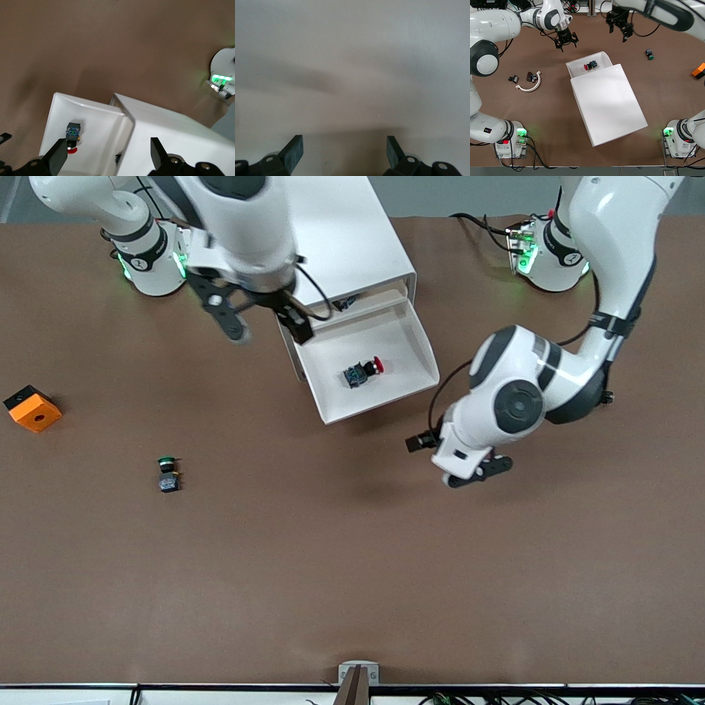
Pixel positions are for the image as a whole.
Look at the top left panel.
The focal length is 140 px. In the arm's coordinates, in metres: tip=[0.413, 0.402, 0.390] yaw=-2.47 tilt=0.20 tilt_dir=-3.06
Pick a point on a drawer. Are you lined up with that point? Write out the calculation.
Drawer: pixel (58, 110)
Spot straight below the gripper: (97, 81)
Offset right in the picture ~ -0.110 m
Offset up in the picture ~ -0.044 m
Picture right, in the arm's axes = (cos(yaw), sin(yaw)) = (cos(-2.47), sin(-2.47)) = (-0.783, -0.622)
Picture up, in the arm's axes = (-sin(yaw), cos(yaw)) = (0.622, -0.783)
Move = offset right * picture right + offset up * picture up = -0.110 * (-0.783, -0.622) + (-0.044) * (0.622, -0.783) = (0.059, 0.103) m
New position = tip + move = (0.413, 0.402) + (0.059, 0.103) = (0.472, 0.505) m
Length of the move = sqrt(0.059**2 + 0.103**2) = 0.119 m
Lined up (within 0.02 m)? 0.119 >= 0.02, so no
